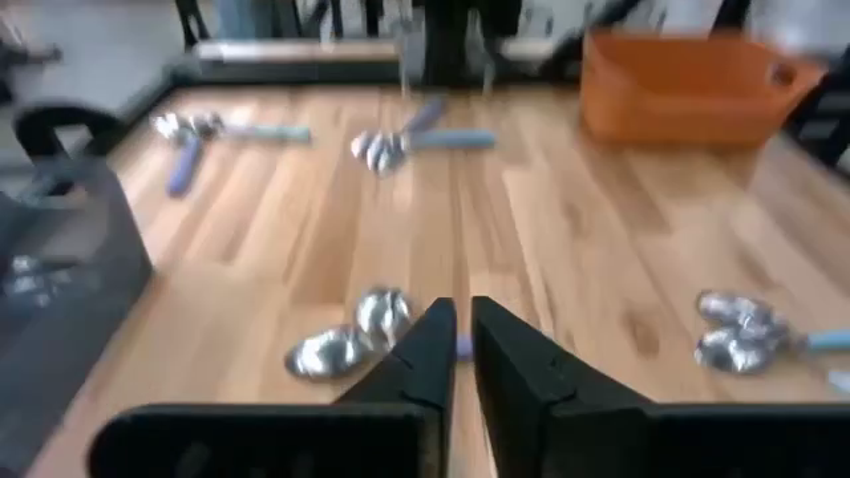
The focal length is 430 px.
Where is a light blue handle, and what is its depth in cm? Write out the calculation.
Pixel: (449, 138)
Endpoints: (408, 140), (494, 138)
Size in the image = √((494 − 408)² + (140 − 138)²) = 86 px
Physical size ≈ 9.3 cm
Depth = focal length × physical size ÷ size in the image = 430 × 9.3 ÷ 86 = 46.5 cm
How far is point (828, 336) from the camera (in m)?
0.268
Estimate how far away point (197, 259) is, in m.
0.335
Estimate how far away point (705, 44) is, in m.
0.494
